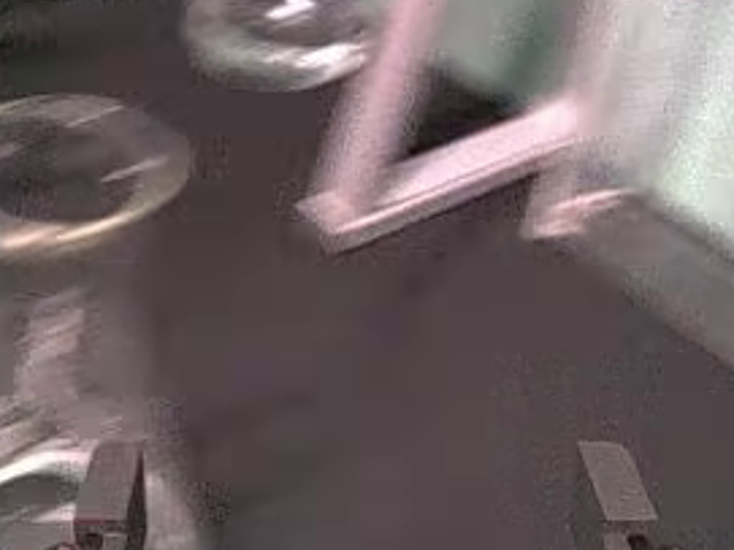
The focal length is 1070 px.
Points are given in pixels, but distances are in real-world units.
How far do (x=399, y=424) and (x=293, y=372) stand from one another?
4.0 cm

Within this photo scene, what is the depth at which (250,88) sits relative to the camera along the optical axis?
521 millimetres

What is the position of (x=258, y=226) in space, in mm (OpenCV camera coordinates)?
(-44, -20, 432)

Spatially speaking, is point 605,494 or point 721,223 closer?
point 605,494

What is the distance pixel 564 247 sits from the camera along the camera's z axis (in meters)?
0.455

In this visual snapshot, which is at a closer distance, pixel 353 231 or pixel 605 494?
pixel 605 494

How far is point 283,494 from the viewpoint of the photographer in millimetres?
331

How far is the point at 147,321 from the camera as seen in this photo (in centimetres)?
38.1

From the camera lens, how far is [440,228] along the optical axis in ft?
1.480

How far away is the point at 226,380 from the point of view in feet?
1.193

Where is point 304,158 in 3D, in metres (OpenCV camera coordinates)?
(-0.028, -0.053, 0.476)

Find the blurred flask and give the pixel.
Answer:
[36, 380]

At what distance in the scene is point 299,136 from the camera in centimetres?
49.0

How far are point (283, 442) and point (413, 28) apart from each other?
0.513 ft

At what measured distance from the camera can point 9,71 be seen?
0.494 metres

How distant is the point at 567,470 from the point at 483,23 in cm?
27.4

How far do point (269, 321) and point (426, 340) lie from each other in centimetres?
5.7
